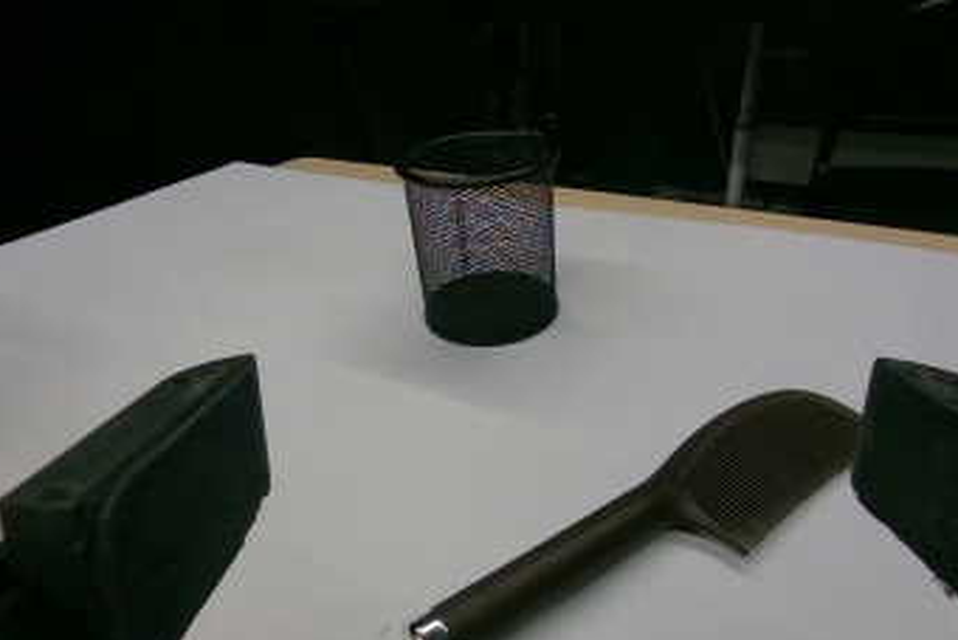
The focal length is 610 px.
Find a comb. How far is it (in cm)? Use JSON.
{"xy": [767, 452], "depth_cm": 25.6}
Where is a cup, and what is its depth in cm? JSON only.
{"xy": [488, 210], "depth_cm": 30.6}
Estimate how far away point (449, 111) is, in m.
1.792
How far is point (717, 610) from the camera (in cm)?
20.4
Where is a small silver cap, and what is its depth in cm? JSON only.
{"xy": [426, 638], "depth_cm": 18.2}
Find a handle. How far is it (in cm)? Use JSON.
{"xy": [497, 601], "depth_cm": 19.2}
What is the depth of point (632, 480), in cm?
25.6
